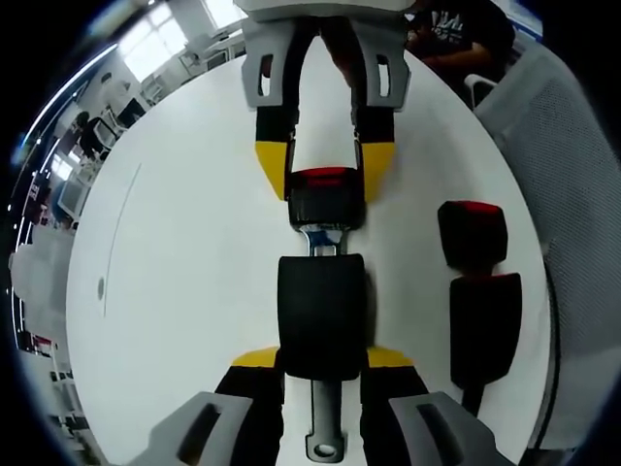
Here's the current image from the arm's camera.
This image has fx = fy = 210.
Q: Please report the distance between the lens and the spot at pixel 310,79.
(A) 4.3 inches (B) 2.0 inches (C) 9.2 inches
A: C
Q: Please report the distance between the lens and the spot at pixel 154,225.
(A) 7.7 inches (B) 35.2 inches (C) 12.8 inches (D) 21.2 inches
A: A
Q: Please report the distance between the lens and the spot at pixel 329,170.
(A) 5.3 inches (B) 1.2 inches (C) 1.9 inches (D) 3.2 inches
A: A
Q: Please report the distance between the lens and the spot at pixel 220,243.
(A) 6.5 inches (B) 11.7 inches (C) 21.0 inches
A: A
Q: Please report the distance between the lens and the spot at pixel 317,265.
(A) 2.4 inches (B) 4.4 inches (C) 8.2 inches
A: B
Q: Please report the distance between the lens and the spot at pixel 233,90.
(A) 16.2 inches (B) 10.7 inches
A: B
